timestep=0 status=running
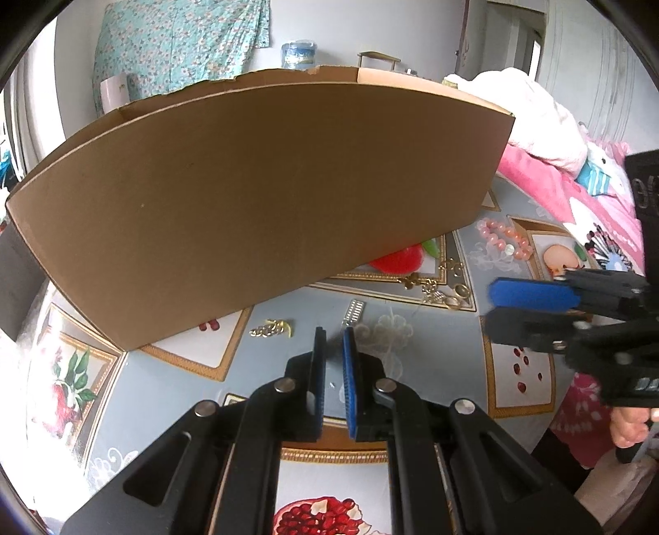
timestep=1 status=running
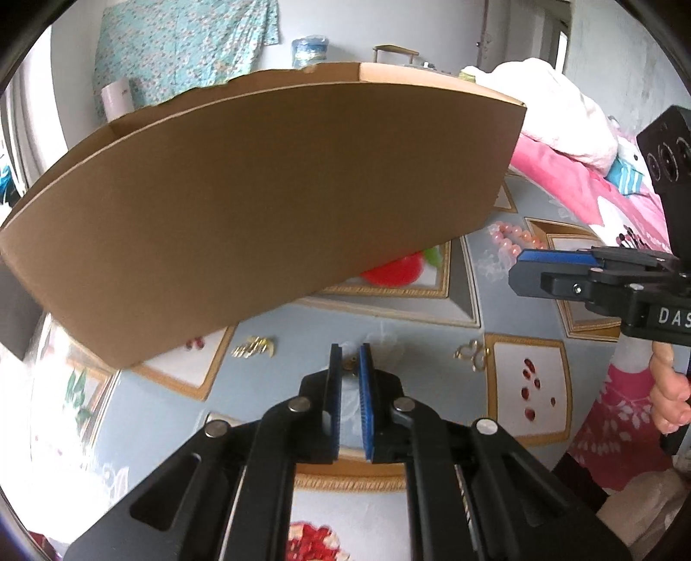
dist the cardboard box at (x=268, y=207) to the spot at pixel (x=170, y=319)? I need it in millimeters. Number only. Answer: 74
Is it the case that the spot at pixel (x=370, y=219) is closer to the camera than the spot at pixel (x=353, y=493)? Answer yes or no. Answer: No.
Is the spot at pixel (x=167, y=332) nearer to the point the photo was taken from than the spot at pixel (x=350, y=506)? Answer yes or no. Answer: No.
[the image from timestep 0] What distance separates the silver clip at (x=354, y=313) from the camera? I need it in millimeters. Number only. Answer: 143
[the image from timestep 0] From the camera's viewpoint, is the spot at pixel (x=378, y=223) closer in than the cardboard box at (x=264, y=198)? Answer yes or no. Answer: No.
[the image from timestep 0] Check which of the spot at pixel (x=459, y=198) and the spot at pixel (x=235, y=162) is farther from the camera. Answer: spot at pixel (x=459, y=198)
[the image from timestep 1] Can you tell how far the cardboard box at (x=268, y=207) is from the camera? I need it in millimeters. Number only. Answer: 96
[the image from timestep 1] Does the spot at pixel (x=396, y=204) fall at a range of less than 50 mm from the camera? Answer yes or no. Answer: No.
